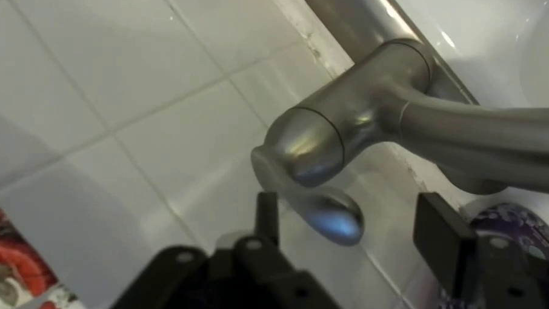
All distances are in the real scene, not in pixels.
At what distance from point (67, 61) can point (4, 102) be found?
4.9 centimetres

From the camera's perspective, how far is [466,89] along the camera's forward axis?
0.361 metres

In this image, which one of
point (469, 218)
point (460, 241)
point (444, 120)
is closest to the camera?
point (460, 241)

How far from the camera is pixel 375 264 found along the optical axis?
1.131ft

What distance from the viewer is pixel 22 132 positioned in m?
0.248

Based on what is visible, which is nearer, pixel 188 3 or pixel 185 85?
pixel 185 85

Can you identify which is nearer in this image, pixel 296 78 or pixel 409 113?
pixel 409 113

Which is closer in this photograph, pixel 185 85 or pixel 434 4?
pixel 185 85

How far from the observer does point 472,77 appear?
359mm

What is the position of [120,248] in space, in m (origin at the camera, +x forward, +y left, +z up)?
(0.249, 0.087, -0.053)

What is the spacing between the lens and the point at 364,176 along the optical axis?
0.382 m

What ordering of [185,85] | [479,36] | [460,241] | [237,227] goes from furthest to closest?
[479,36] > [185,85] > [237,227] > [460,241]

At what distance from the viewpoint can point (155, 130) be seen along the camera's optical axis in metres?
0.295

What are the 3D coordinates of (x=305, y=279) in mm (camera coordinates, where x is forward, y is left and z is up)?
(99, -7, -28)

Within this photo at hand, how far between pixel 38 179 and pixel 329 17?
27.3cm

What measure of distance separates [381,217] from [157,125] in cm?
19.6

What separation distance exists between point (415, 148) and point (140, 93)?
0.183 m

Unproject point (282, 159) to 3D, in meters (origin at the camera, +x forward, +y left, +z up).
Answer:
(0.256, -0.005, -0.003)

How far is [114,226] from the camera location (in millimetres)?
252

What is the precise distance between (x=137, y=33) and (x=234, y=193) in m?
0.137

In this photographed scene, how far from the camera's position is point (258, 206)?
0.151 meters

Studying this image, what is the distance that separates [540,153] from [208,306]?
0.423 feet

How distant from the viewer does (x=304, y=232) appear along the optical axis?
1.058ft
